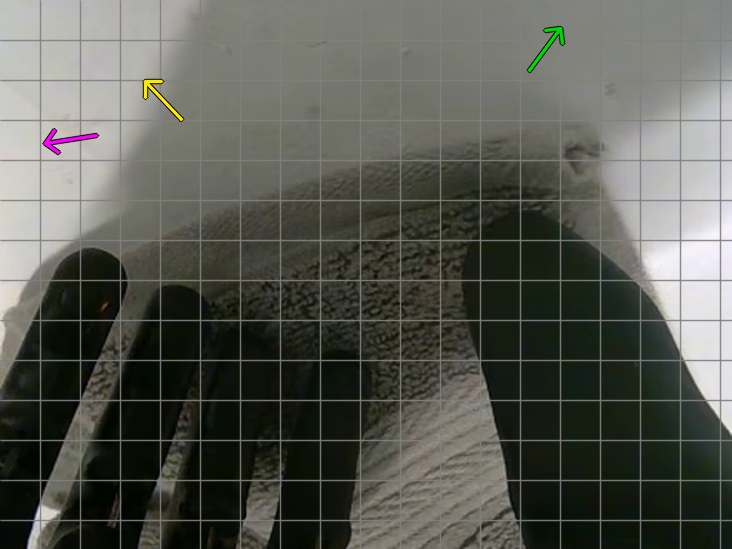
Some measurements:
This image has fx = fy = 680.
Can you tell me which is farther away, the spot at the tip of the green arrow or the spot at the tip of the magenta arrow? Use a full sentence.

Of the spot at the tip of the green arrow and the spot at the tip of the magenta arrow, the one with the larger depth is the spot at the tip of the magenta arrow.

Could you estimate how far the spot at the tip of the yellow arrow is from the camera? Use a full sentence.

From where the picture was taken, the spot at the tip of the yellow arrow is about 22.8 cm away.

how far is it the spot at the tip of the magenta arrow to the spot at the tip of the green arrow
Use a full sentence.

distance from the spot at the tip of the magenta arrow to the spot at the tip of the green arrow is roughly 19.1 cm

